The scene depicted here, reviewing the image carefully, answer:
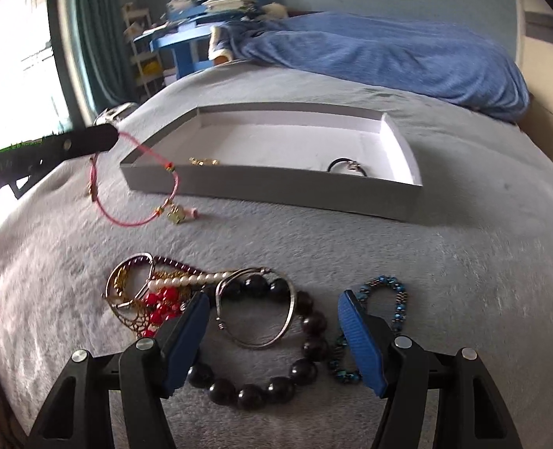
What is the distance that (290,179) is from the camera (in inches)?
7.20

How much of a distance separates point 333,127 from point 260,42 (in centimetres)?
82.3

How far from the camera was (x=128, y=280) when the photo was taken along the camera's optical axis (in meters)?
0.153

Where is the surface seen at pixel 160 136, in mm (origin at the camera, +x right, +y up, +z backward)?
(-151, 118, -277)

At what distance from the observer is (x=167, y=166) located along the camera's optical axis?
196 millimetres

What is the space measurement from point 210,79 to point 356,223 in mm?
704

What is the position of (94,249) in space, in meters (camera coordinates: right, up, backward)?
(-0.168, -0.021, -0.176)

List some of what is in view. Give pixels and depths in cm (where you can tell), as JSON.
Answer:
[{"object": "blue bead bracelet", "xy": [384, 305]}, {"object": "tray", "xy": [274, 187], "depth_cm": 19.2}, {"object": "silver bangle", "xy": [255, 346]}, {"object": "black bead bracelet", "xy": [251, 397]}]

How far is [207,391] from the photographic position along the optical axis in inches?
3.90

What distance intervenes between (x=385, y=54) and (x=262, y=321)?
3.210 ft

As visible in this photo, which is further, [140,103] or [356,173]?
[140,103]

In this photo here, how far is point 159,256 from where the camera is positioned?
0.556ft

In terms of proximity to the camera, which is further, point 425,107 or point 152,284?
point 425,107

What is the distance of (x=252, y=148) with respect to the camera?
28.5 centimetres

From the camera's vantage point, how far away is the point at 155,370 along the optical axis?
0.060m

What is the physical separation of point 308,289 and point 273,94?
489mm

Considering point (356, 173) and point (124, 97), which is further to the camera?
point (124, 97)

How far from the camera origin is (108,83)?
1307 millimetres
